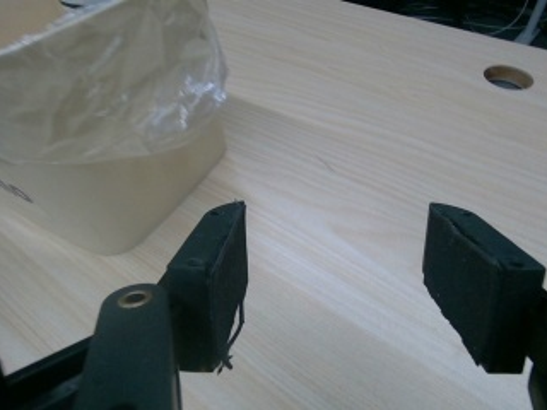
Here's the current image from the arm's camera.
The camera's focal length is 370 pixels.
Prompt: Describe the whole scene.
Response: Two dark gripper fingers reach over a light wood-grain tabletop. A cream-coloured bin with a see-through plastic liner folded over its rim stands at the upper left. A round hole is visible in the tabletop at the upper right, with some cables in the dark area beyond the edge.

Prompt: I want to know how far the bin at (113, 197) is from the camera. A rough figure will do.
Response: Roughly 23 cm.

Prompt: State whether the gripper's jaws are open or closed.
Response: The gripper's jaws are open, with a wide gap between them.

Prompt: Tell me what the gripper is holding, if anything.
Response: The gripper isn't holding anything.

